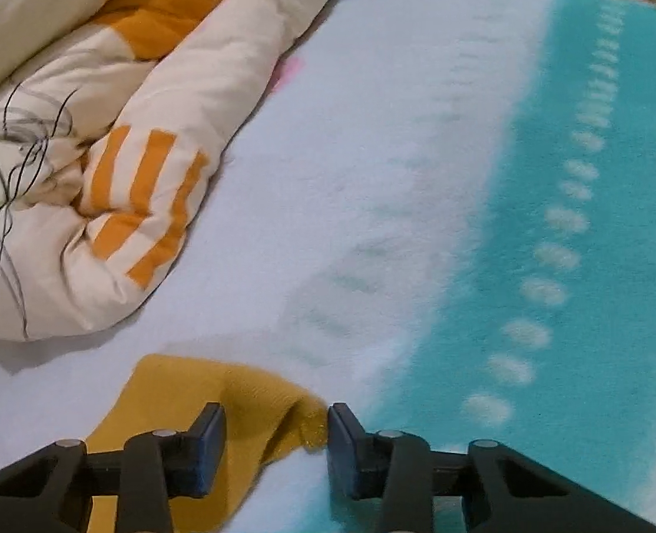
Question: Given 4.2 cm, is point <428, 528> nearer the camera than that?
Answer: no

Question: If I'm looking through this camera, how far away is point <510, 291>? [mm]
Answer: 141 mm

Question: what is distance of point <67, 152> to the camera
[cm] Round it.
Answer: 22 cm

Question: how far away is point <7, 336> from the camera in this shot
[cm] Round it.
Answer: 22 cm

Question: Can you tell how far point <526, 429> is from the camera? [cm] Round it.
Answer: 12 cm

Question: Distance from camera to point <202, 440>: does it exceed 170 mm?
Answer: no

